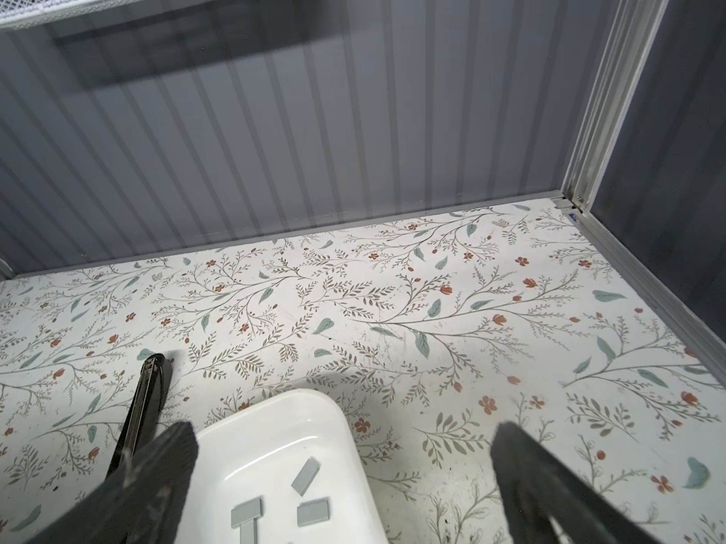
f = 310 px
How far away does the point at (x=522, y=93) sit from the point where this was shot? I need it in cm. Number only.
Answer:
47.4
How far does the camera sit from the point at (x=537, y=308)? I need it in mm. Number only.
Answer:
391
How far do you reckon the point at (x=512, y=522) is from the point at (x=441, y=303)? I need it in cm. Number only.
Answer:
33.6
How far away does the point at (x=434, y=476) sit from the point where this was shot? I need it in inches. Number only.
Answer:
11.1
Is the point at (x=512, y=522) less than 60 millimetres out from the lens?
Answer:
No.
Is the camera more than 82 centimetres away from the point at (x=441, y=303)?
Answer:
No.
